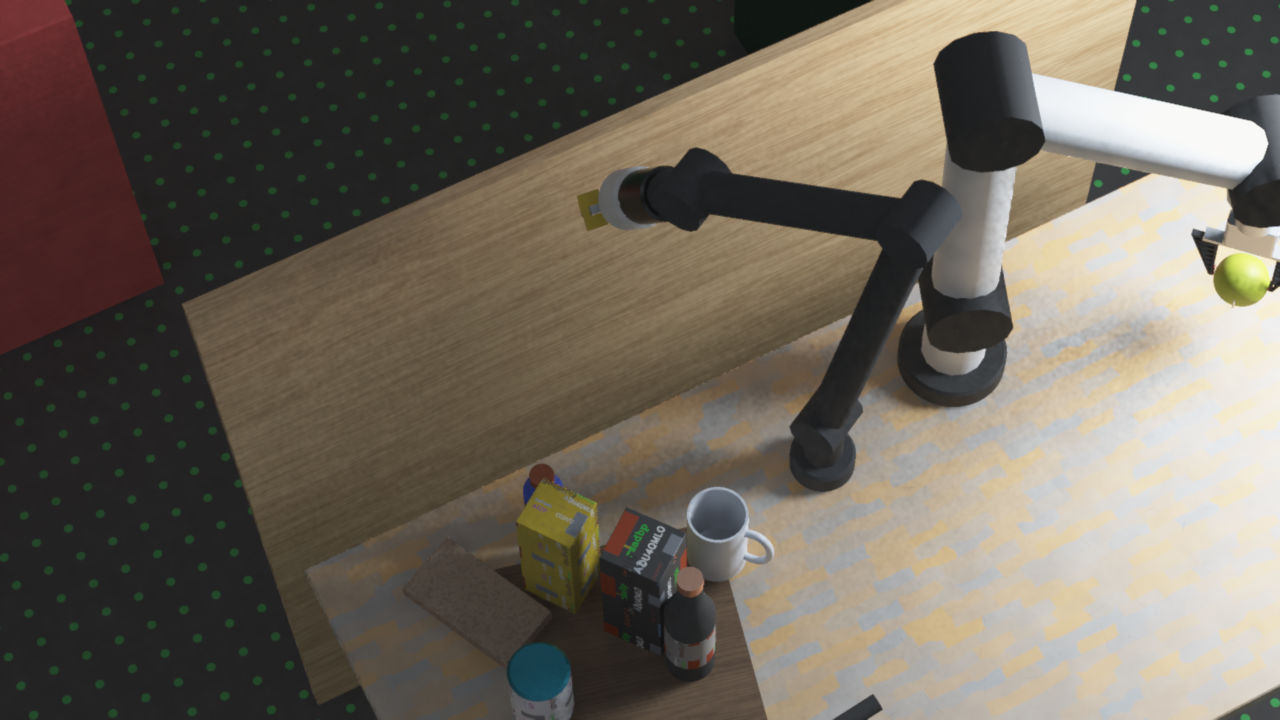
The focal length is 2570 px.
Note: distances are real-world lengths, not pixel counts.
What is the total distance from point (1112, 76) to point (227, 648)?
1.644 m

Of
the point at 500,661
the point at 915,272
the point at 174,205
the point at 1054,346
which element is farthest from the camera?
the point at 174,205

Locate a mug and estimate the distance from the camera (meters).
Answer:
[721,535], 3.160 meters

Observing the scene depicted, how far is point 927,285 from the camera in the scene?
3.107m

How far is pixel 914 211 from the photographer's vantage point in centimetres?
260.7

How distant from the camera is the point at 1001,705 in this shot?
3052 mm

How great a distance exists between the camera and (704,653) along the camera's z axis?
3008 millimetres

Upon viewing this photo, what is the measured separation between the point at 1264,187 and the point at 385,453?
49.10 inches

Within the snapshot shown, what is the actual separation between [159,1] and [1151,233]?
2115mm

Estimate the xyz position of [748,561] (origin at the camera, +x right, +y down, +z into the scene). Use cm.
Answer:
(13.2, 24.5, 311.9)

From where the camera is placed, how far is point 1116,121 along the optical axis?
2.802 metres

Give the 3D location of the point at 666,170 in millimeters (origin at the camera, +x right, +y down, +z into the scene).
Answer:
(29, -211, 2857)

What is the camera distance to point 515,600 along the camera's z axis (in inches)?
122.17

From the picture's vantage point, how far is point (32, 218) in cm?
409.6

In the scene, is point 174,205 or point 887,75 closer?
point 887,75

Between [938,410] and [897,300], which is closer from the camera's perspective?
[897,300]

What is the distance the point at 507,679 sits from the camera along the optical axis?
2964 mm

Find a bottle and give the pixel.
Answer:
(689, 628)

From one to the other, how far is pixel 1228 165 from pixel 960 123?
34.9cm
